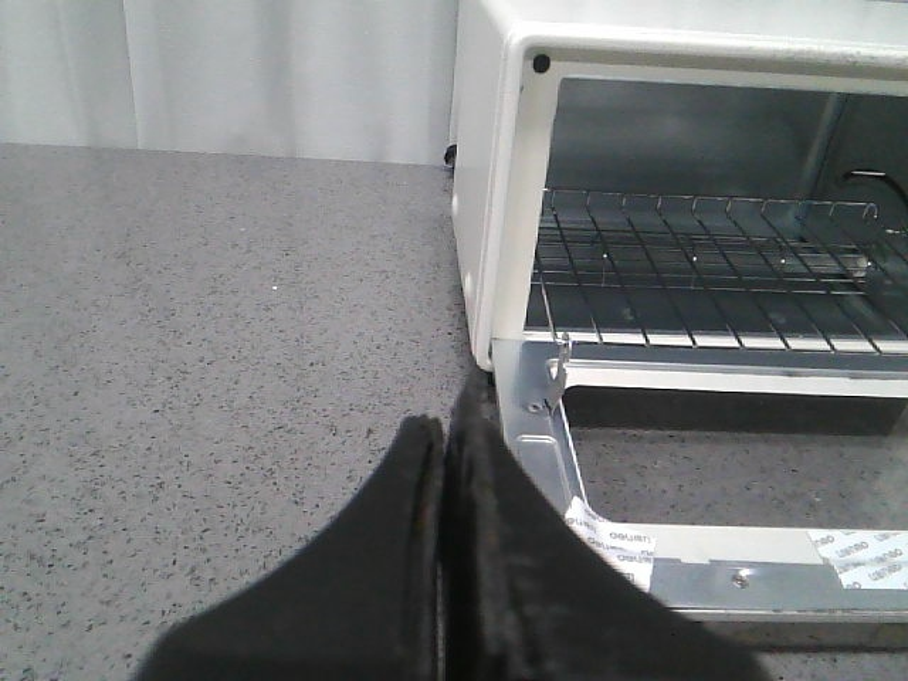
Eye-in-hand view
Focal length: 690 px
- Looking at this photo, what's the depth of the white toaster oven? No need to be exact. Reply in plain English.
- The depth at the white toaster oven is 61 cm.
